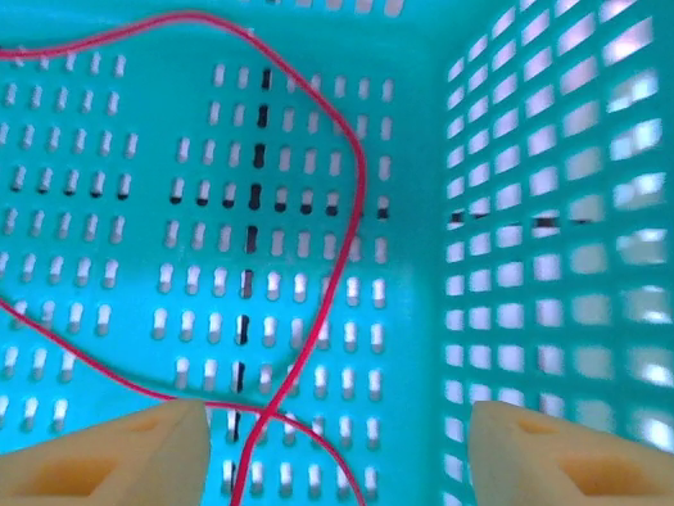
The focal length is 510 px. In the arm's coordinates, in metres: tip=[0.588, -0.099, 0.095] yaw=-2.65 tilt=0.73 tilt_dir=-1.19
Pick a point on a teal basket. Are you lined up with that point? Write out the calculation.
Teal basket: pixel (537, 85)
Where the gripper would land if lowered vertically: (313, 404)
Offset right in the image ≈ 0.051 m
Offset up in the image ≈ 0.080 m
Image right, in the arm's axes = (cos(yaw), sin(yaw)) = (cos(-2.65), sin(-2.65)) = (-0.882, -0.472)
Image up, in the arm's axes = (-sin(yaw), cos(yaw)) = (0.472, -0.882)
Move = offset right × image right + offset up × image up = 0.051 × (-0.882, -0.472) + 0.080 × (0.472, -0.882) = (-0.007, -0.095) m
New position = tip + move = (0.588, -0.099) + (-0.007, -0.095) = (0.581, -0.194) m
Distance to move = √((-0.007)² + (-0.095)²) = 0.095 m
Lined up (within 0.02 m)? 0.095 ≥ 0.02, so no
